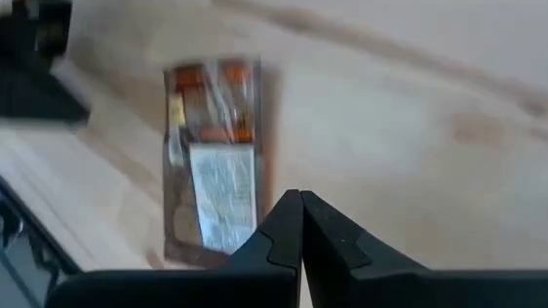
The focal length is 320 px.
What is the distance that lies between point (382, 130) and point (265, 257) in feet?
0.34

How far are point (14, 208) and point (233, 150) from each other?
0.960 feet

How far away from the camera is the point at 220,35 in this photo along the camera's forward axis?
192 millimetres

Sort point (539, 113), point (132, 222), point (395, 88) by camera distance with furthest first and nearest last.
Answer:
point (132, 222), point (395, 88), point (539, 113)

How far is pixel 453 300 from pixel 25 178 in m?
0.39

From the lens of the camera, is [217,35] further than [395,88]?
Yes

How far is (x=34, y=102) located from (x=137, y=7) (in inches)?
3.97

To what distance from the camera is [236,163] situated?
179mm

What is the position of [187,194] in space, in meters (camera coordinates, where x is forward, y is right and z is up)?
(0.200, -0.055, -0.026)

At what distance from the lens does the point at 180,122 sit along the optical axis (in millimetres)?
197

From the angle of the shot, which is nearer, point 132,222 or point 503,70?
point 503,70

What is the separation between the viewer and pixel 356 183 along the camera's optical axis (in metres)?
0.15

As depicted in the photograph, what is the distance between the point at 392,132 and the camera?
0.473 ft

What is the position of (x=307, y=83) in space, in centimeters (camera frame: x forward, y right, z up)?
(16.4, 1.7, 3.7)

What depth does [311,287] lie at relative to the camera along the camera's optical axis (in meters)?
0.09

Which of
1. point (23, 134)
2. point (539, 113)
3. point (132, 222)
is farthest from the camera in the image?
point (23, 134)

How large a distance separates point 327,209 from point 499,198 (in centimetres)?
8.2

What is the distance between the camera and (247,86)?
175 mm

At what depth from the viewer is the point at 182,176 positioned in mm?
202

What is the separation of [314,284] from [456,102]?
9.9 cm

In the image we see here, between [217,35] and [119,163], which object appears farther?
[119,163]

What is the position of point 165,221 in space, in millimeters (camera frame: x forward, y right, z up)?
(215, -74, -46)

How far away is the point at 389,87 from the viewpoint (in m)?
0.14
